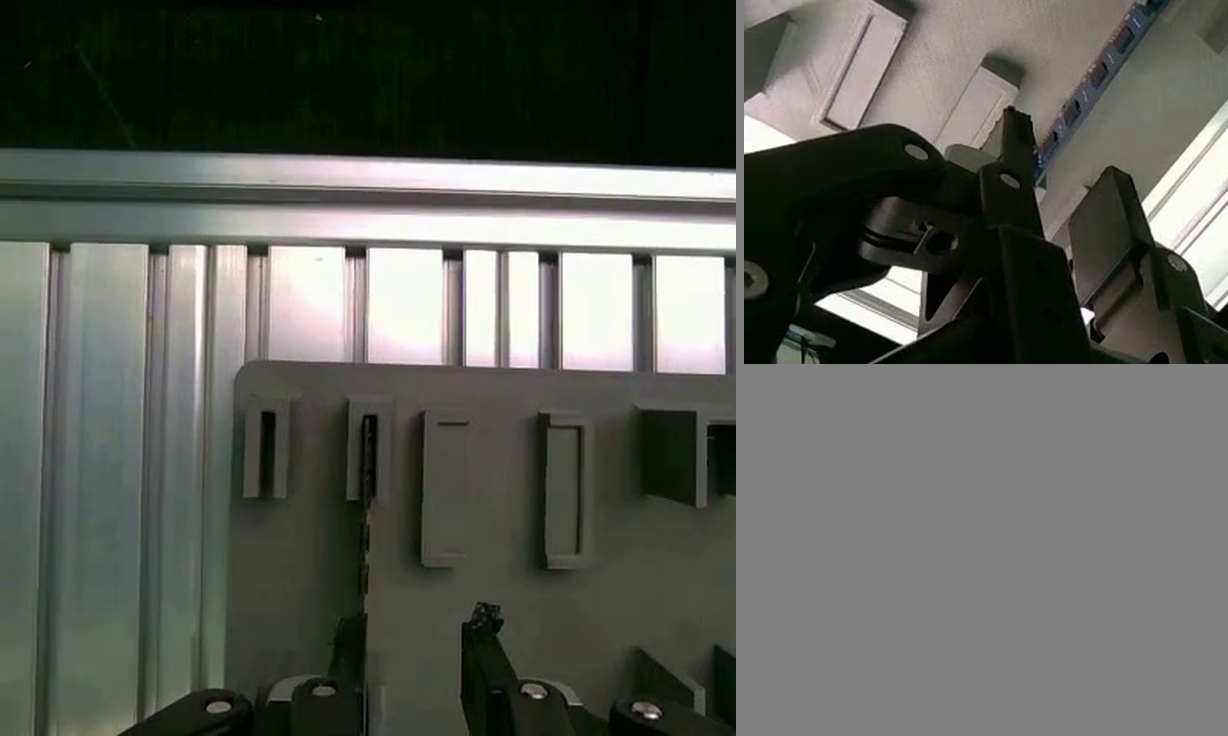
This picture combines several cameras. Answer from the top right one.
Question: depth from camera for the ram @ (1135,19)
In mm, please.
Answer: Approx. 199 millimeters.

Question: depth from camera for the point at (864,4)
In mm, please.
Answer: Approx. 207 millimeters.

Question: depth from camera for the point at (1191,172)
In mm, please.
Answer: Approx. 243 millimeters.

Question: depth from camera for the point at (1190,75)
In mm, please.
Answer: Approx. 218 millimeters.

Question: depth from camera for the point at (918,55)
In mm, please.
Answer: Approx. 225 millimeters.

